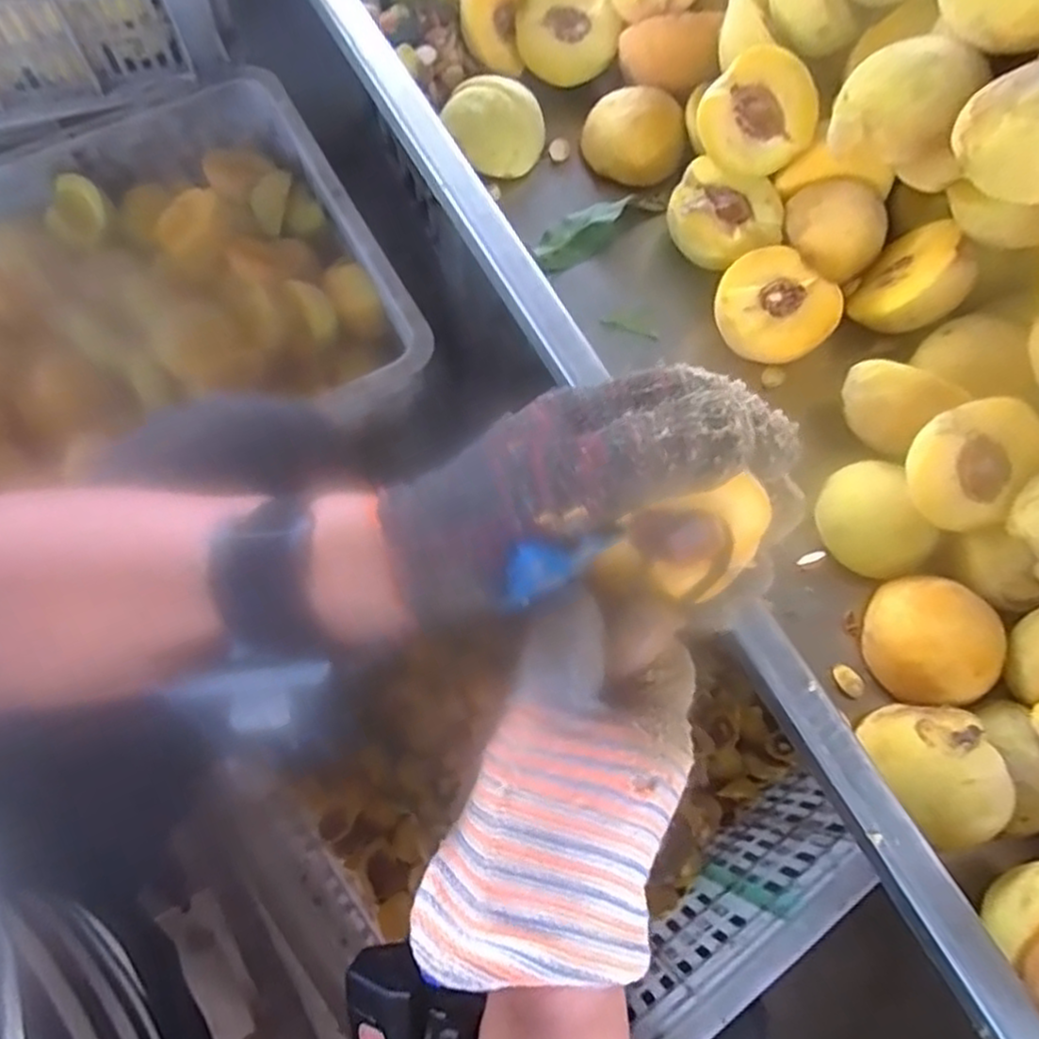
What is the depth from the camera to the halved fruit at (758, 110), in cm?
40.7
